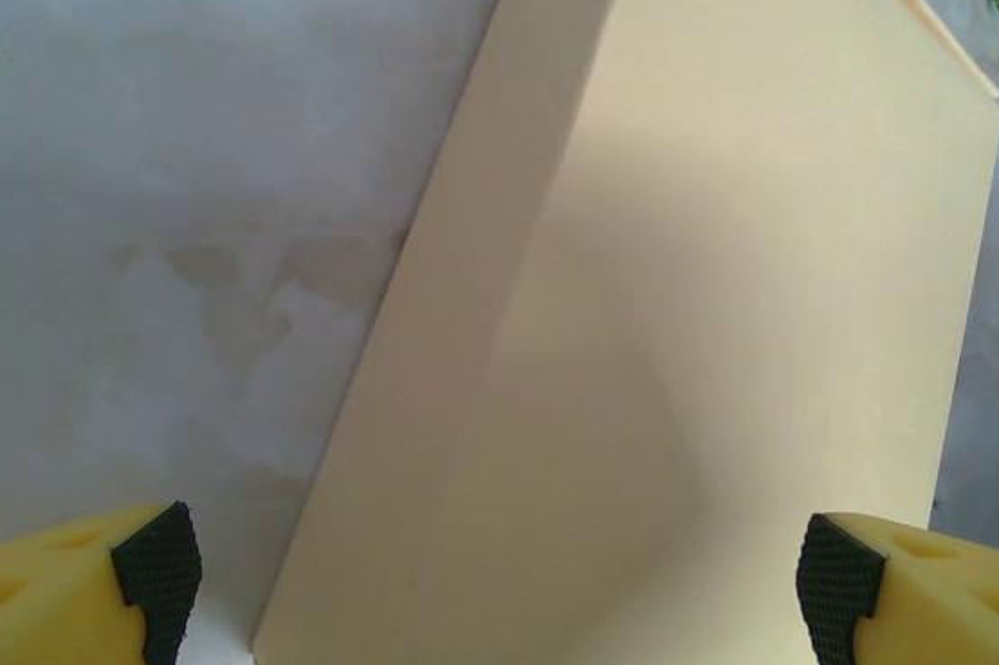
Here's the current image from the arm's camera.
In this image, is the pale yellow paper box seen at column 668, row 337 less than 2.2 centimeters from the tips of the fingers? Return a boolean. False
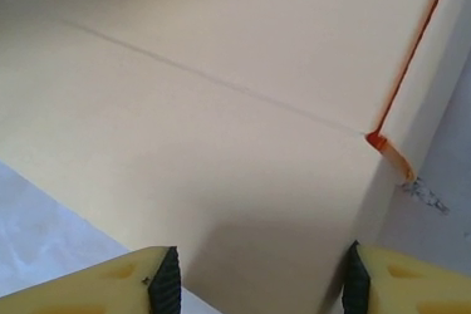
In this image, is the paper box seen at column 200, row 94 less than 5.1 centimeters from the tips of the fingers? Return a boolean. True
